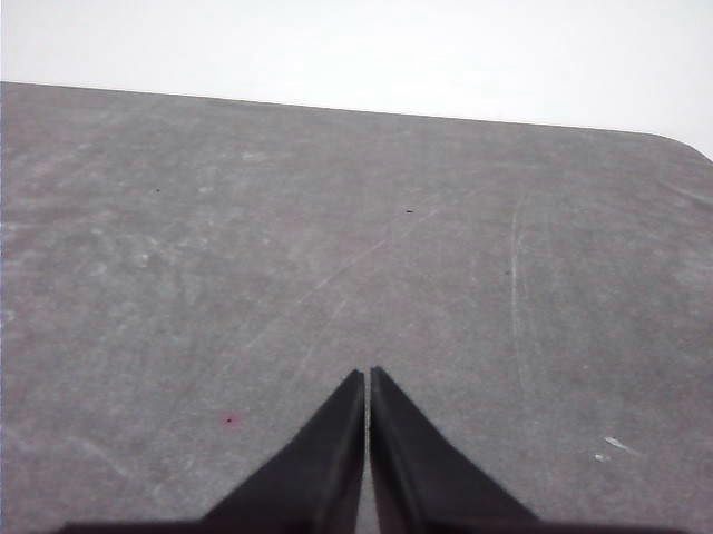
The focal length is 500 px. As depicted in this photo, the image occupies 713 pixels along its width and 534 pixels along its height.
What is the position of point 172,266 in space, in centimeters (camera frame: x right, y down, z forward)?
(-13.7, 0.1, 35.6)

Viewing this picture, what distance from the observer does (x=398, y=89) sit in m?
0.672

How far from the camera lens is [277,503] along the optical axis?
0.231ft

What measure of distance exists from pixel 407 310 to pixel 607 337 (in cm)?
12.8

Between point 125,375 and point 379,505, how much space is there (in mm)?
211

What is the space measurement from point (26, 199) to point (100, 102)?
273mm

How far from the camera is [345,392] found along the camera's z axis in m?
0.111

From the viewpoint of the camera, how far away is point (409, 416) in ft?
0.320

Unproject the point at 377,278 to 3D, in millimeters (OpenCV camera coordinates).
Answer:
(8, 9, 360)

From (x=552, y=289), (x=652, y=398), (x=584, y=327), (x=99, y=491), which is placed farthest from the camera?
(x=552, y=289)

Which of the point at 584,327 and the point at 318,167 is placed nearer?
the point at 584,327

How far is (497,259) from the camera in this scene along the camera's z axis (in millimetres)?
392

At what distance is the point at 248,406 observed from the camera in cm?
25.7

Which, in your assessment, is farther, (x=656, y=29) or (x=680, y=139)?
(x=680, y=139)

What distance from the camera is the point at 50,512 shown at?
8.06 inches

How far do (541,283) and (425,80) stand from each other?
0.395m

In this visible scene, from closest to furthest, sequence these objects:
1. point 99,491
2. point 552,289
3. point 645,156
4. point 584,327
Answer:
point 99,491
point 584,327
point 552,289
point 645,156

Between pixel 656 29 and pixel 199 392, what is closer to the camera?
pixel 199 392

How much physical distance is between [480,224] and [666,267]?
0.147 meters

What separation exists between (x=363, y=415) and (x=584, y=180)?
19.83 inches

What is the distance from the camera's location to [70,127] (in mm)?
563

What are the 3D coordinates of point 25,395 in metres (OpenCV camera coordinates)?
(-0.171, 0.065, 0.253)

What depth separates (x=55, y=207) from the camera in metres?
0.413
